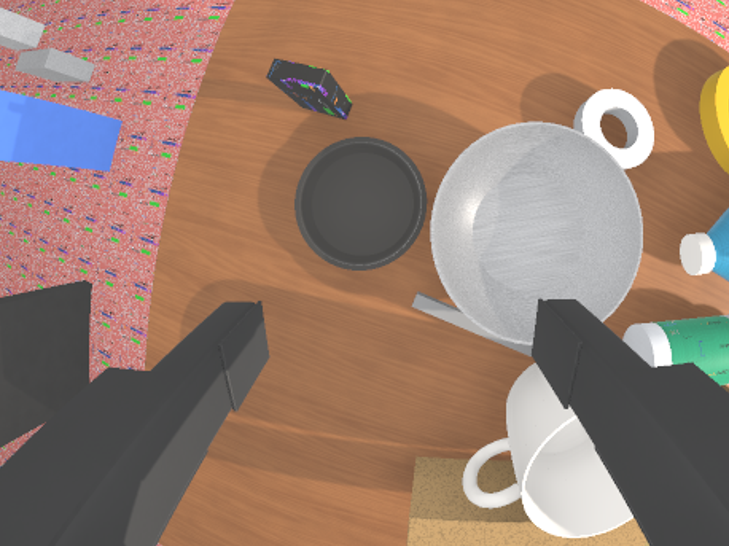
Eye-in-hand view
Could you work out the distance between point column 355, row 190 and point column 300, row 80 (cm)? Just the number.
9.3
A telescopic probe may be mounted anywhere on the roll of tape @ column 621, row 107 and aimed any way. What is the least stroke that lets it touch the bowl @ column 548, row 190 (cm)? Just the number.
1.6
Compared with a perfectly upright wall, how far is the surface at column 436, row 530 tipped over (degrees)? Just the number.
90
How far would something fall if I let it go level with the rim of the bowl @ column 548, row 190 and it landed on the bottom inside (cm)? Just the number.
4.0
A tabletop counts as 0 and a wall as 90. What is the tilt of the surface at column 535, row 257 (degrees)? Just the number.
0
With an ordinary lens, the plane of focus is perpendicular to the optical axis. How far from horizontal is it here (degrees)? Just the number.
12
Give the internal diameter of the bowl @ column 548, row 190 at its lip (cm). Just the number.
13.6
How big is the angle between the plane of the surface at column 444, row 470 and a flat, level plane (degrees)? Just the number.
90
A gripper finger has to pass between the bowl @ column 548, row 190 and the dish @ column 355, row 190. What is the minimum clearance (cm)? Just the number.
1.8
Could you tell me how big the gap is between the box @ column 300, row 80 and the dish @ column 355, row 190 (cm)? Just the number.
1.8
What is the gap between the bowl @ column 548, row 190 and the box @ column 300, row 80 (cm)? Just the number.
8.7
